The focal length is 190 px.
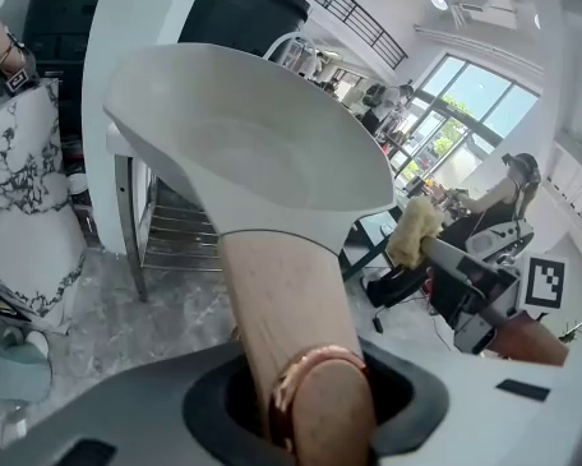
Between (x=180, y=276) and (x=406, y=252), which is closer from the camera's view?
(x=406, y=252)

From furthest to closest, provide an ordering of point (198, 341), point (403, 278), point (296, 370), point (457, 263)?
point (403, 278), point (198, 341), point (457, 263), point (296, 370)

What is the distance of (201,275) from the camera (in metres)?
1.011

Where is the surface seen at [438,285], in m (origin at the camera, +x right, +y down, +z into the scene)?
(0.204, 0.074, 0.218)

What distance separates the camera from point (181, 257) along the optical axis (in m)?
1.038

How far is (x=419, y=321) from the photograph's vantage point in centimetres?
163.3

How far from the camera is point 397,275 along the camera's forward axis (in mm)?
1397

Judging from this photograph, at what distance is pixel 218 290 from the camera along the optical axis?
3.299 ft

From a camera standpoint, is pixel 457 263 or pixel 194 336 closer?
pixel 457 263

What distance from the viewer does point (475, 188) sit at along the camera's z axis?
3004 mm

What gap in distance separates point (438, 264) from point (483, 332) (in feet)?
0.331

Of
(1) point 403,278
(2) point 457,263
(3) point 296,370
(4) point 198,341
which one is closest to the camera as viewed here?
(3) point 296,370

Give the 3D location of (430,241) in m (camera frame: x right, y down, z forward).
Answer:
(0.185, 0.012, 0.217)

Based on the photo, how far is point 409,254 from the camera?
0.750 feet

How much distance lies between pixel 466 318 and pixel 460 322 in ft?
0.034

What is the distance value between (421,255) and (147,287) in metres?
1.103

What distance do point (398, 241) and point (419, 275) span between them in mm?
1338

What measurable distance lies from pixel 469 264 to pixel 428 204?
99 millimetres

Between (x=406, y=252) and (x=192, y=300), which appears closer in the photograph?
(x=406, y=252)

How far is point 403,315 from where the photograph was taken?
5.192 ft

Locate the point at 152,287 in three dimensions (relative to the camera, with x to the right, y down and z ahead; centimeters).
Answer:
(-69.2, 26.7, 84.5)

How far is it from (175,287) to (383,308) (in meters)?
1.566

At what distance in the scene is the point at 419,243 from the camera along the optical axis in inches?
8.86
